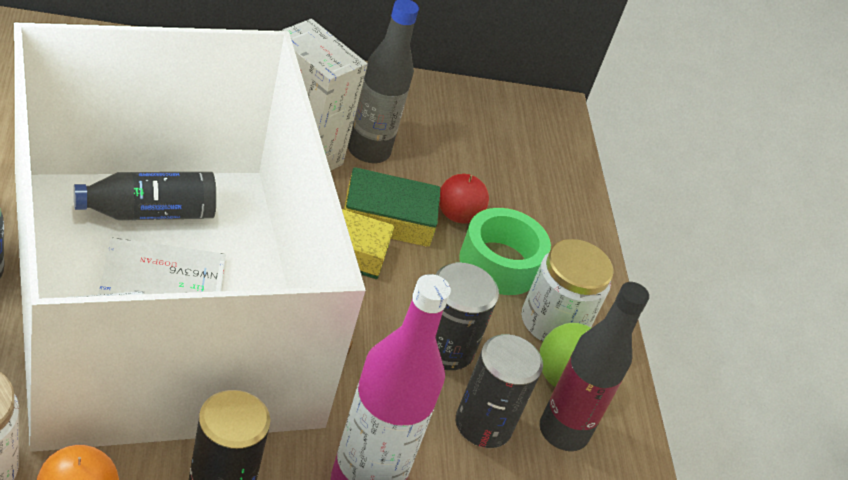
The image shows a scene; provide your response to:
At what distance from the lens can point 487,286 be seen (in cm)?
135.4

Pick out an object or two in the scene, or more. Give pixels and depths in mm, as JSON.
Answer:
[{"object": "bottle", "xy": [151, 195], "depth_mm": 1417}]

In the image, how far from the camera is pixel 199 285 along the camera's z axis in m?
1.389

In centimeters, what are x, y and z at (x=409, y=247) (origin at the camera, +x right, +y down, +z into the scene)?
(-1.8, 0.9, 152.9)

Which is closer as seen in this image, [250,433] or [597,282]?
[250,433]

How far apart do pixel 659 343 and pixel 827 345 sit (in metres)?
0.394

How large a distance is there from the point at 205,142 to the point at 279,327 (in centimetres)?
41.1

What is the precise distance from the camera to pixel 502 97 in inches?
70.61

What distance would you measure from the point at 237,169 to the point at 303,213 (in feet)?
0.752

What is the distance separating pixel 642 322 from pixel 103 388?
5.107ft

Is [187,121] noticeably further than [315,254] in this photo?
Yes

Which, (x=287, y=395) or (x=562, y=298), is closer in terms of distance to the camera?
(x=287, y=395)

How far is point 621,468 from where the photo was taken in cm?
135.9

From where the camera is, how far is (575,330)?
138.9 cm

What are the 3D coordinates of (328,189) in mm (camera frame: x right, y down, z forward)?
(-97, -51, 1247)

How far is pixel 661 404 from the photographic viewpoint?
2.377m

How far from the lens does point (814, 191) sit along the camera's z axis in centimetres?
298.1

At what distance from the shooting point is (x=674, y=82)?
3.177m
